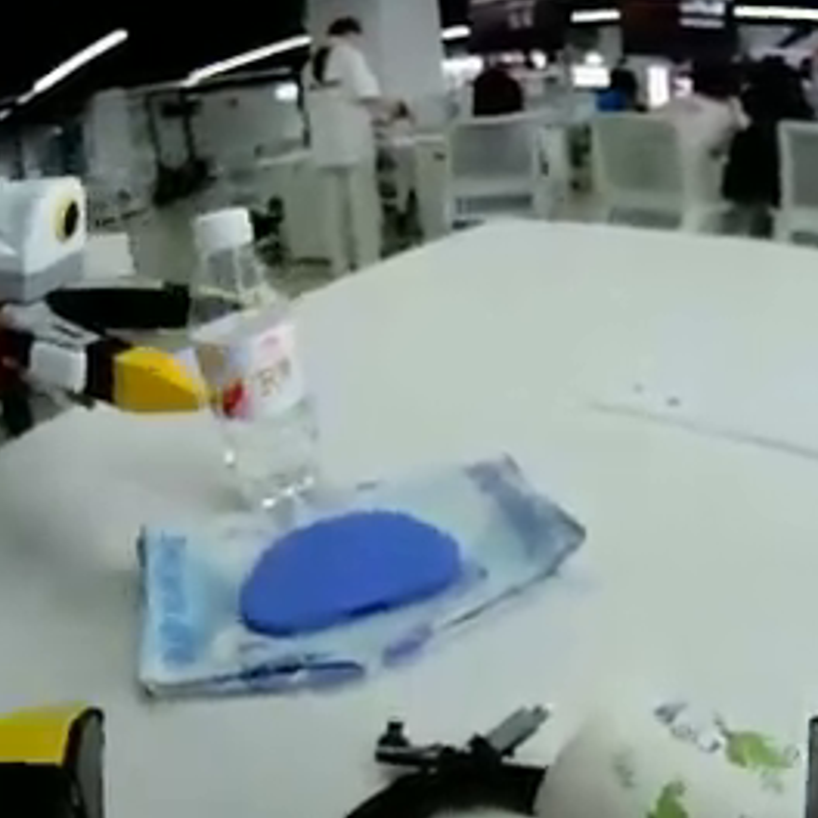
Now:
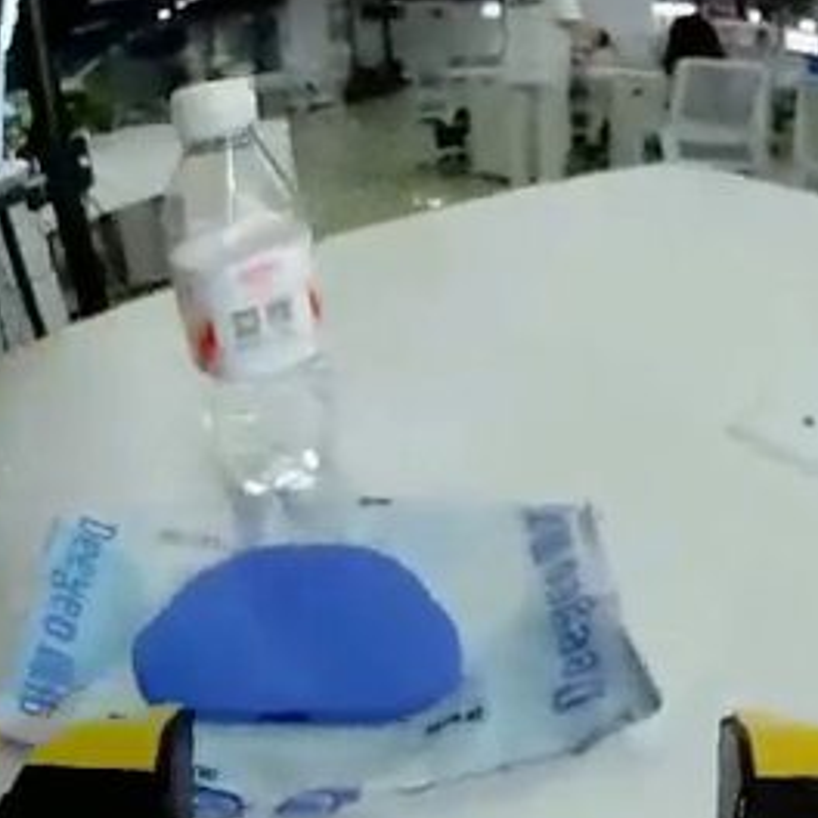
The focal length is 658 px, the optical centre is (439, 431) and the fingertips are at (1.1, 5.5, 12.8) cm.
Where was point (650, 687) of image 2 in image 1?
[577, 526]
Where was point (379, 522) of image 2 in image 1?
[374, 495]
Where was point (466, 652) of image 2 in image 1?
[463, 546]
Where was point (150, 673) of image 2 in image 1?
[256, 615]
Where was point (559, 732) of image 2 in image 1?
[536, 566]
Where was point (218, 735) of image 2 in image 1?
[324, 634]
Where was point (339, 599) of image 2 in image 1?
[370, 540]
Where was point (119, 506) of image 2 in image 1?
[179, 526]
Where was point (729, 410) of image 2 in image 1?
[582, 391]
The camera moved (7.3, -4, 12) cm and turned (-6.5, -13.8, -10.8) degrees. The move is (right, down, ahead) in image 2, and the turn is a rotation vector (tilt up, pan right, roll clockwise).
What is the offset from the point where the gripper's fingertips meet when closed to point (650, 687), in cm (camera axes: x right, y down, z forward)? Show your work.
In image 1: (577, 526)
Lens distortion: too large to triangulate
Depth by eye ≈ 16.3 cm
Right of the camera ≈ 5.7 cm
Down from the camera ≈ 7.0 cm
From the fingertips = (right, down, depth) − fingertips = (5.7, 7.0, 16.3) − (1.1, 5.5, 12.8) = (4.6, 1.5, 3.5) cm
Between the fingers? no
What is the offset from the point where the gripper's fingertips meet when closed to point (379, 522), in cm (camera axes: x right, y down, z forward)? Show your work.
In image 1: (374, 495)
Lens distortion: small
With the camera's turn undone = (374, 495) rotated by (6.5, 13.8, 10.8) degrees = (529, 422)
Shift in x = 529 − 379 = 150 px
Pixels from centre = 529 − 439 = 90 px
Depth = (focal length × move right − pixels from centre × move ahead) / shift = (658 × 7.3 − 90 × 12) / 150 = (4803.4 − 1080) / 150 = 3723.4 / 150 = 24.8 cm
Right of the camera = (x − centre x) × depth / focal length = (379 − 439) × 24.8 / 658 = -2.3 cm
Down from the camera = (y − centre y) × depth / focal length = (522 − 431) × 24.8 / 658 = 3.4 cm
From the fingertips = (right, down, depth) − fingertips = (-2.3, 3.4, 24.8) − (1.1, 5.5, 12.8) = (-3.4, -2.1, 12.0) cm
Between the fingers? no
